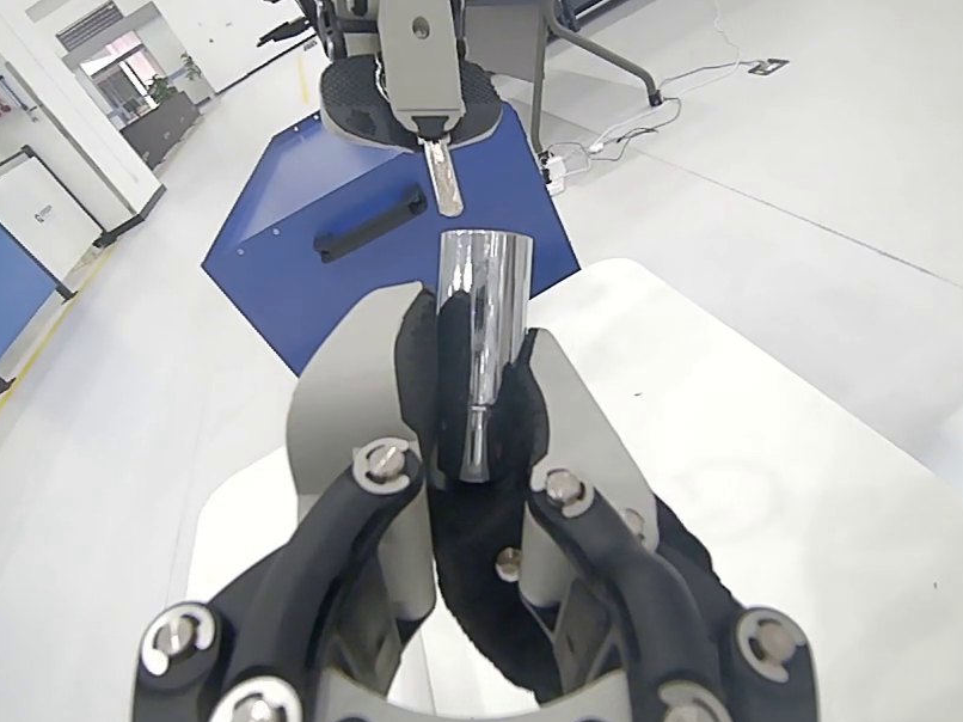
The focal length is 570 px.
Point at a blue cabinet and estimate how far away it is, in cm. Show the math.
Position in the image: (308, 218)
Endpoints: (209, 275), (536, 168)
Span in the image = sqrt((536 - 209)**2 + (275 - 168)**2) = 344 px
Real span ~ 41.2 cm
Distance = focal length * real span / span in the image = 570 * 41.2 / 344 = 68.3 cm
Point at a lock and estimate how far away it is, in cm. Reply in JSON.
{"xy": [485, 325], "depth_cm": 11.8}
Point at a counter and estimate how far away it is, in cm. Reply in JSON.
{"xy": [823, 482], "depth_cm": 37.9}
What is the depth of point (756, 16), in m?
2.836
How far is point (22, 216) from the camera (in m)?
4.675
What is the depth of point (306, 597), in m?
0.069
